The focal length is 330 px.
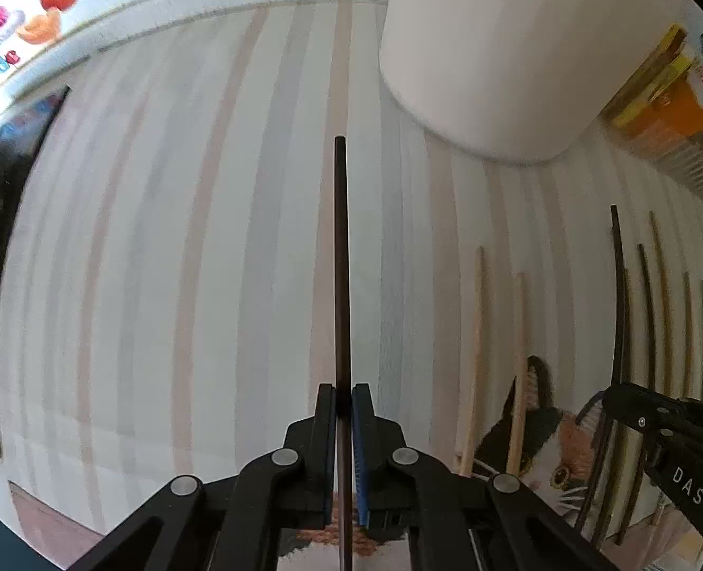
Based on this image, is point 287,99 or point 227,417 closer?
point 227,417

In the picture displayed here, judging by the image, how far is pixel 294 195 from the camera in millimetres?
216

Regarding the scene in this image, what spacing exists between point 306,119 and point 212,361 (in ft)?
0.620

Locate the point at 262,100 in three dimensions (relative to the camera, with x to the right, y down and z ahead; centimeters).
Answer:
(-7.2, -15.4, 23.3)

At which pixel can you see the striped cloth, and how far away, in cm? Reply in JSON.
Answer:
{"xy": [152, 264], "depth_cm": 20.3}

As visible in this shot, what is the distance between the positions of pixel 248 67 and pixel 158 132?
0.100 metres

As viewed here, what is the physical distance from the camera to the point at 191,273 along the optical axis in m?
0.203

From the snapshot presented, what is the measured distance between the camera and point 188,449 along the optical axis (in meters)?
0.179

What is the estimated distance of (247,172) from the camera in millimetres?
219

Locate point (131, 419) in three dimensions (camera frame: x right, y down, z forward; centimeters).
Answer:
(-15.6, 9.3, 18.1)

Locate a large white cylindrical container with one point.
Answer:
[498,53]

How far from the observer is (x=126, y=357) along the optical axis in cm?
18.9

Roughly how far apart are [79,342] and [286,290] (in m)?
0.176

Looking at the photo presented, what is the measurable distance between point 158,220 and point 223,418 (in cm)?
14.9

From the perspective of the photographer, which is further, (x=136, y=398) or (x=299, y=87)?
(x=299, y=87)

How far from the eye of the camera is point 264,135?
22.6cm

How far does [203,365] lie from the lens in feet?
0.629

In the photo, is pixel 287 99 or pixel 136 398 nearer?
pixel 136 398

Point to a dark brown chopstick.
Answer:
[341, 264]

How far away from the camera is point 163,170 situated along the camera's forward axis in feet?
0.713
